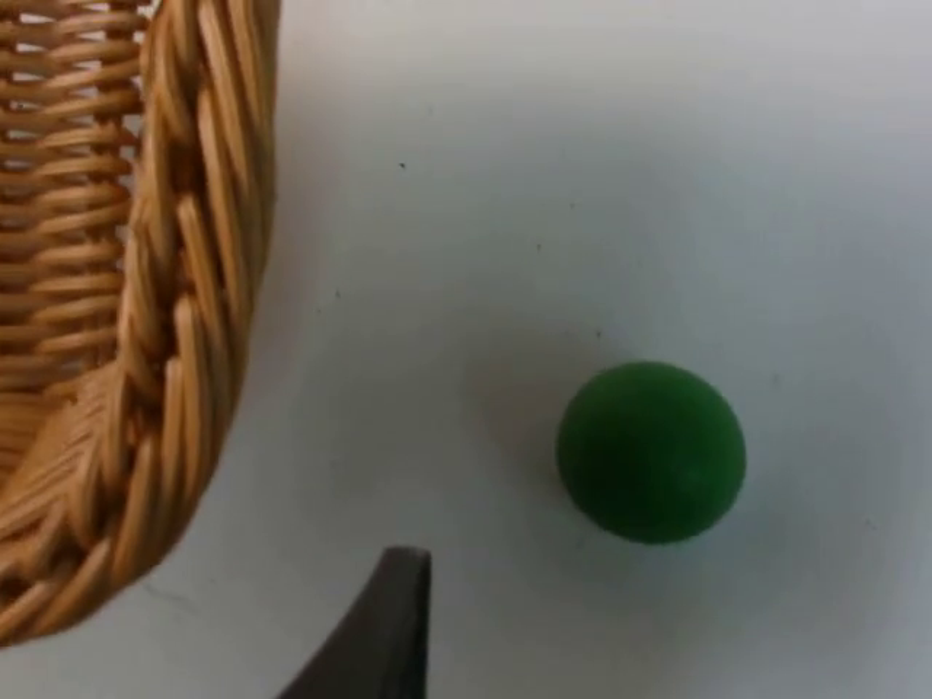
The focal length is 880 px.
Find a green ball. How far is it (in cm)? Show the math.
Pixel: (648, 443)
Edge pixels: (557, 452), (744, 452)
Size in pixels = 744 - 557 = 187 px
Real size ≈ 4.3 cm
Depth = focal length × real size / size in pixels = 880 × 4.3 / 187 = 20.2 cm
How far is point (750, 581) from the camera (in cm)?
22.6
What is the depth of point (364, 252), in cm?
24.6
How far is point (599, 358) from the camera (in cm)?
23.8
